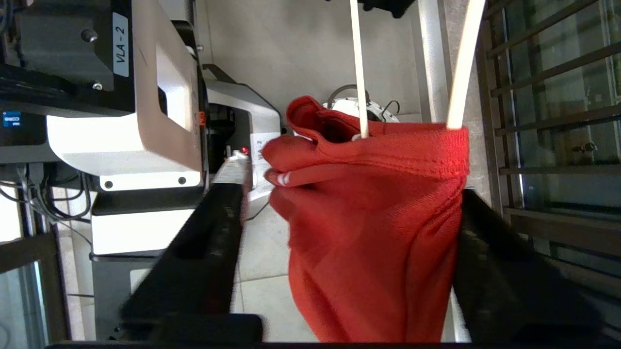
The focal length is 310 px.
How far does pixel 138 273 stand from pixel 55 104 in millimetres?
321

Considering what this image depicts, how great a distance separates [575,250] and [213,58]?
1.344 meters

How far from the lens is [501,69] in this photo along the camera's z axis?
40.47 inches

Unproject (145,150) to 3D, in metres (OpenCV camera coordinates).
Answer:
(-0.125, -0.020, 0.237)

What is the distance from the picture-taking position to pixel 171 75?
366 millimetres

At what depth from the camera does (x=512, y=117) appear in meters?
1.016

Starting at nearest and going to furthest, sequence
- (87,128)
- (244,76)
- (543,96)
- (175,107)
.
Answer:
1. (87,128)
2. (175,107)
3. (543,96)
4. (244,76)

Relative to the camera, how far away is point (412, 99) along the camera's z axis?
131.9cm

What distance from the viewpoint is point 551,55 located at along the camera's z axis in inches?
33.39

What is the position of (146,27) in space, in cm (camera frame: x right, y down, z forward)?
(-13.1, -11.8, 24.9)

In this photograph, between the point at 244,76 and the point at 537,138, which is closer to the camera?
the point at 537,138

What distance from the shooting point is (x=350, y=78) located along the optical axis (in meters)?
1.296

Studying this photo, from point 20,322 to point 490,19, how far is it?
6.142 ft

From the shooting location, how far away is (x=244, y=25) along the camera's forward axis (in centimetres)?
126.5

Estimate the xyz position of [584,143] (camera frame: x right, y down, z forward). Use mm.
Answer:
(683, -83, 783)

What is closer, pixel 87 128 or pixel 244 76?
pixel 87 128

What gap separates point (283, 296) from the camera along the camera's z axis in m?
1.260

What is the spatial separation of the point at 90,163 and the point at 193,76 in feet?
0.689

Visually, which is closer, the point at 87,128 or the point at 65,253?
the point at 87,128

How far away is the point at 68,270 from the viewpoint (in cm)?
117.0

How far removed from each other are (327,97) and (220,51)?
0.466m

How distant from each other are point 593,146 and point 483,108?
358 mm

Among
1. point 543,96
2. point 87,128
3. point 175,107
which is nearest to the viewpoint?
point 87,128
